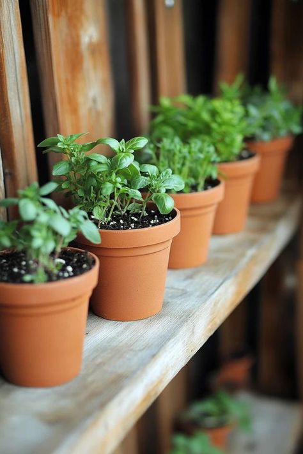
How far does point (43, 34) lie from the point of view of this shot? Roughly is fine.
I'd say 98 cm.
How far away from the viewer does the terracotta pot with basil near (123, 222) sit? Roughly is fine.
Somewhere near 92 cm.
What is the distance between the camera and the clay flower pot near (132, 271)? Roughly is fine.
The clay flower pot near (132, 271) sits about 90 cm away.
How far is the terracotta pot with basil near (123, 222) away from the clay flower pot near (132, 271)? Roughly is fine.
Best guess: 5 cm.
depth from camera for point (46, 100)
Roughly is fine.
Estimated at 100 cm.
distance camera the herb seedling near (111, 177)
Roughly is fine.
It's roughly 88 cm from the lens.
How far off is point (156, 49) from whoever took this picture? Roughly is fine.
Looks like 122 cm.
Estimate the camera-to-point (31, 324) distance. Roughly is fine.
80 cm, roughly.
